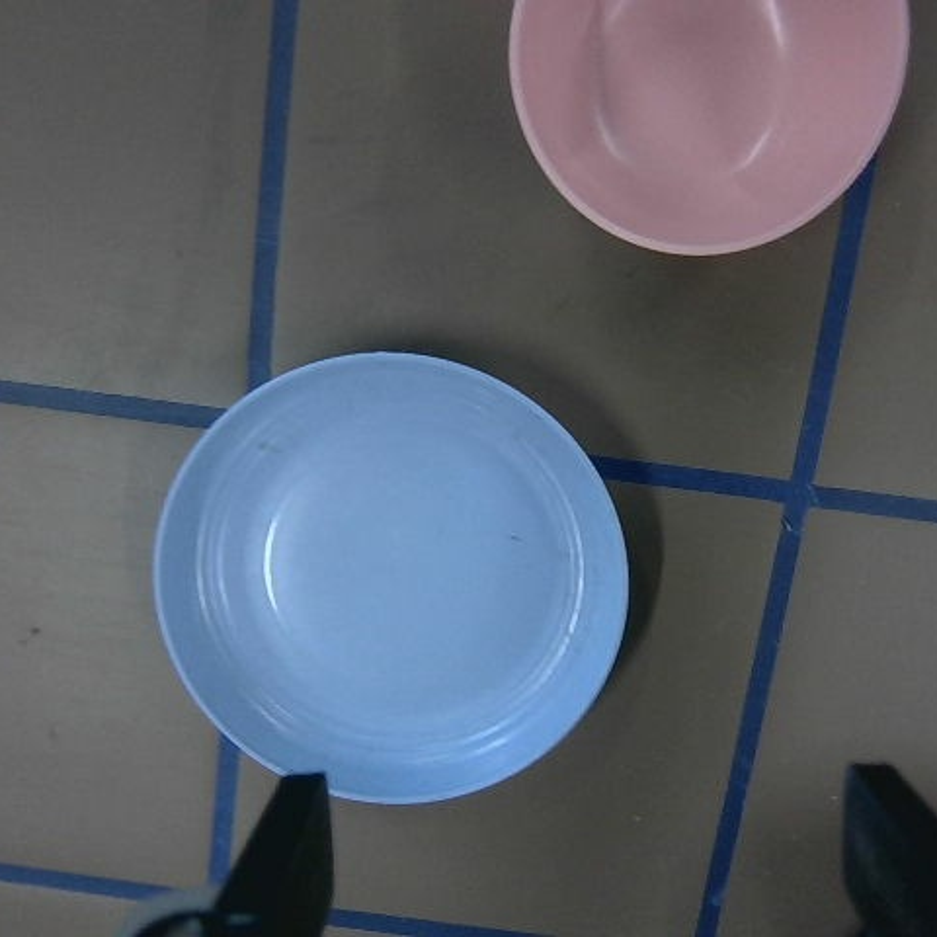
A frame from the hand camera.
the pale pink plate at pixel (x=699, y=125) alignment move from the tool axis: Right 6.0 centimetres; up 17.5 centimetres
